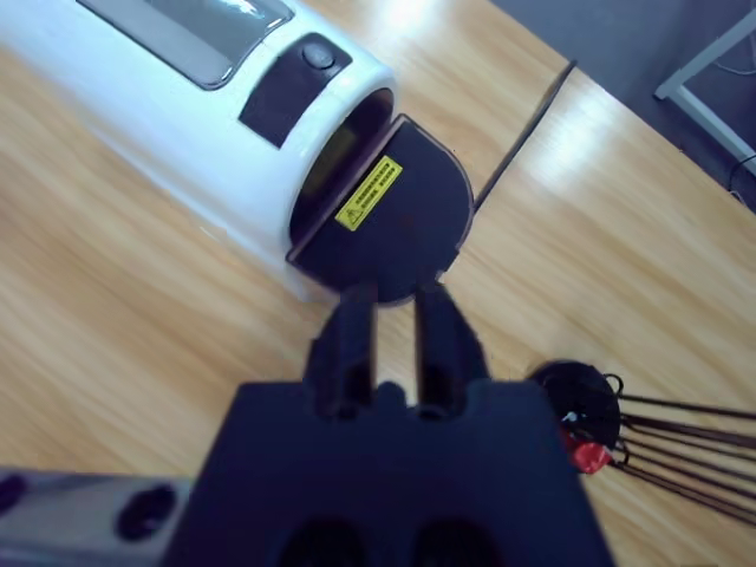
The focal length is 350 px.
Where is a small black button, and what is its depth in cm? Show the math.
Position in the image: (315, 53)
Opposite edges: (302, 56), (333, 56)
Size in pixels = 333 − 302 = 31 px
True size ≈ 1.2 cm
Distance from the camera = focal length × true size / size in pixels = 350 × 1.2 / 31 = 13.5 cm
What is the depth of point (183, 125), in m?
0.14
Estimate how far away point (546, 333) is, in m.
0.37
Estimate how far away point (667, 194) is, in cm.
41.5
